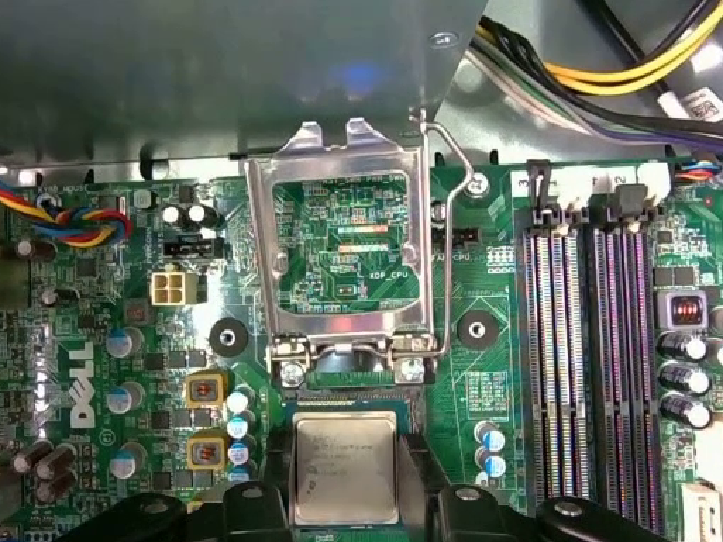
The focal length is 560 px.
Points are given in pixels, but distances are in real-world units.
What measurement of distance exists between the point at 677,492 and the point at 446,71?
0.141 metres

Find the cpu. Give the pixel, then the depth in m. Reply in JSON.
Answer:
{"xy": [345, 473], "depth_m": 0.161}

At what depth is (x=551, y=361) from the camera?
0.167 meters

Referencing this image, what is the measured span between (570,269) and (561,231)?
0.011m

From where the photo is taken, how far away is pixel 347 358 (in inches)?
6.59

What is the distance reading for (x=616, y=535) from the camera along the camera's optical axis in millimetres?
96

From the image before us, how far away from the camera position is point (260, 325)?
0.170 metres

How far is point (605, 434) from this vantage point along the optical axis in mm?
164

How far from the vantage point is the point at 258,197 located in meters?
0.150

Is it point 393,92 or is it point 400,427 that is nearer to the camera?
point 393,92

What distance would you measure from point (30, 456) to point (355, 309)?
0.107 m

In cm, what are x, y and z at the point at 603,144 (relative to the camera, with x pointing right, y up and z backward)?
(7.5, 4.0, -17.9)

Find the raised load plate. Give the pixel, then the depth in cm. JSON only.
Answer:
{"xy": [345, 258], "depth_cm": 17.1}

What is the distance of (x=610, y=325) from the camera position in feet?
0.543

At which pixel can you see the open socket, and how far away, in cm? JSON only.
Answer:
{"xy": [353, 394], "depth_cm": 16.7}

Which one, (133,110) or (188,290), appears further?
(188,290)

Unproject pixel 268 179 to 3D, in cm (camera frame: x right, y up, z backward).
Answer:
(-2.5, 2.5, -15.0)

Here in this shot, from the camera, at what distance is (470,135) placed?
0.601 feet

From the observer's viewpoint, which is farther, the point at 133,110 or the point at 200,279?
the point at 200,279

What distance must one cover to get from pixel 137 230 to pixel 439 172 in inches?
3.75
